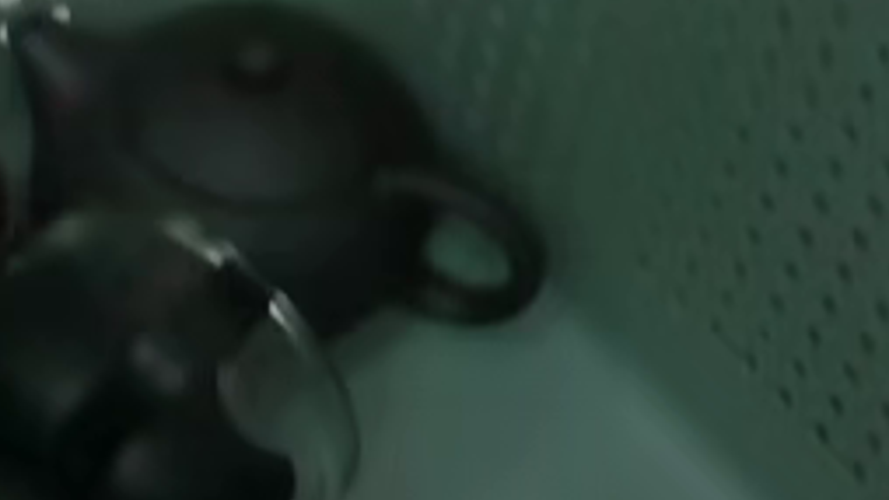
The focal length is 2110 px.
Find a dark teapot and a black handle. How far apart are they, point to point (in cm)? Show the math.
Dark teapot: pixel (246, 120), depth ≈ 40.7 cm
Black handle: pixel (456, 298), depth ≈ 43.5 cm
Offset across the image ≈ 5.3 cm
Depth offset = 43.5 - 40.7 = 2.8 cm
Total distance = sqrt(offset across the image^2 + depth offset^2) = sqrt(5.3^2 + 2.8^2) = 6.0 cm
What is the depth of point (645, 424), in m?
0.43
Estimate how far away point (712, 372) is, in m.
0.42
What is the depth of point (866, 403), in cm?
38.6
